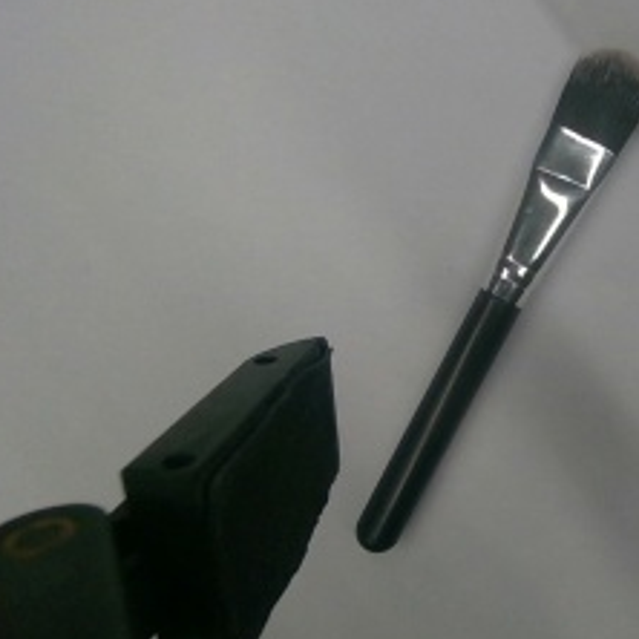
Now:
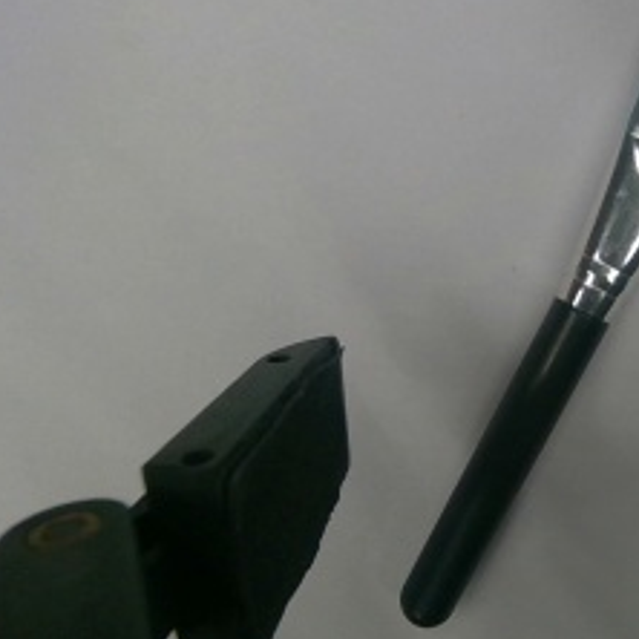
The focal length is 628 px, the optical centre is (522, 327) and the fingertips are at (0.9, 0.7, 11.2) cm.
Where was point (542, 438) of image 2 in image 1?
[467, 404]
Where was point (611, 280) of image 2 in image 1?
[521, 275]
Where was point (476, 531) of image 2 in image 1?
[417, 470]
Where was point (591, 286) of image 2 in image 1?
[506, 279]
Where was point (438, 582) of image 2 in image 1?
[388, 511]
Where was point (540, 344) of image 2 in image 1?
[468, 324]
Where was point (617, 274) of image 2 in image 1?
[525, 270]
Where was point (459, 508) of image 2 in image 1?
[401, 457]
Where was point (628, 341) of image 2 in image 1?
[537, 324]
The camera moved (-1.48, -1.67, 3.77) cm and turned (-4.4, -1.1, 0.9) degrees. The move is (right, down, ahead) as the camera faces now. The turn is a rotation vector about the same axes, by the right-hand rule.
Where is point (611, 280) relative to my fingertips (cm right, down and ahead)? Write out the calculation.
Same point in image 1: (521, 275)
Lens distortion: small
Without the rotation = (521, 275) rotated by (4.4, 1.1, -0.9) degrees = (532, 226)
Parallax in x = 532 − 611 = -79 px
Pixels from centre = 532 − 522 = 10 px
Depth = (focal length × move right − pixels from centre × move ahead) / parallax = (628 × (-1.48) − 10 × 3.77) / (-79) = (-929.44 − 37.7) / (-79) = -967.14 / (-79) = 12.2 cm
Right of the camera = (x − centre x) × depth / focal length = (611 − 522) × 12.2 / 628 = 1.7 cm
Down from the camera = (y − centre y) × depth / focal length = (280 − 327) × 12.2 / 628 = -0.9 cm
Offset = (right, down, depth) − fingertips = (1.7, -0.9, 12.2) − (0.9, 0.7, 11.2) = (0.8, -1.6, 1.0) cm
Would the fingertips close on that exact spot? maybe
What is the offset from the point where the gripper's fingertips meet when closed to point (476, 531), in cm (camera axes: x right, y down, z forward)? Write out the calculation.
Same point in image 1: (417, 470)
Lens distortion: small
Without the rotation = (417, 470) rotated by (4.4, 1.1, -0.9) degrees = (433, 421)
Parallax in y = 421 − 531 = -110 px
Pixels from centre = 421 − 327 = 94 px
Depth = (focal length × move down − pixels from centre × move ahead) / parallax = (628 × (-1.67) − 94 × 3.77) / (-110) = (-1048.76 − 354.38) / (-110) = -1403.14 / (-110) = 12.8 cm
Right of the camera = (x − centre x) × depth / focal length = (476 − 522) × 12.8 / 628 = -0.9 cm
Down from the camera = (y − centre y) × depth / focal length = (531 − 327) × 12.8 / 628 = 4.2 cm
Offset = (right, down, depth) − fingertips = (-0.9, 4.2, 12.8) − (0.9, 0.7, 11.2) = (-1.8, 3.5, 1.6) cm
Would the fingertips close on that exact spot? no
